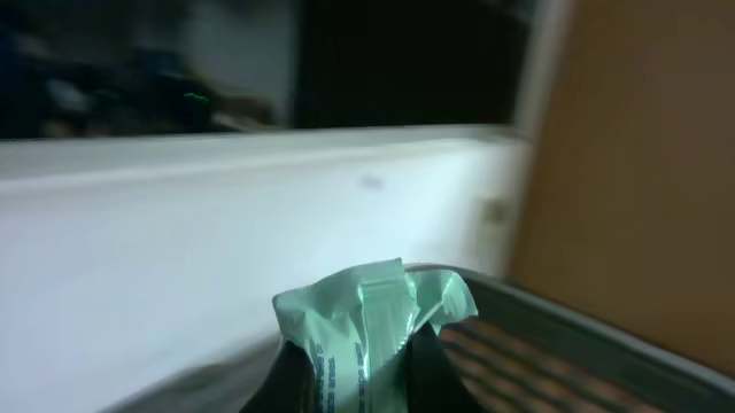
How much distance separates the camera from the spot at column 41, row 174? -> The range from the camera to the spot at column 41, row 174 is 24.6 centimetres.
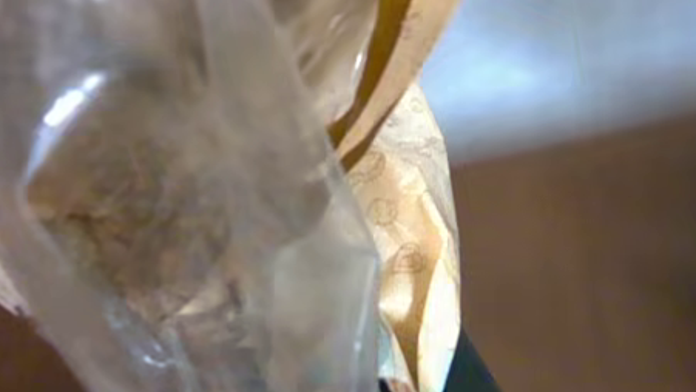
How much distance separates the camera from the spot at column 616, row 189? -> The range from the camera to the spot at column 616, row 189 is 37.3 centimetres.
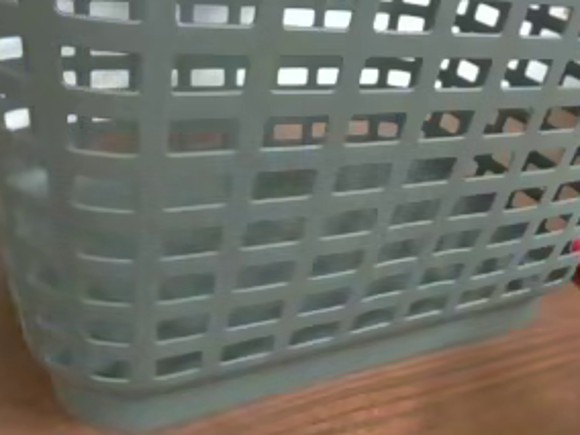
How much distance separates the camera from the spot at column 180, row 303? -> The range from the camera to the spot at column 180, row 303 is 28.8 centimetres.
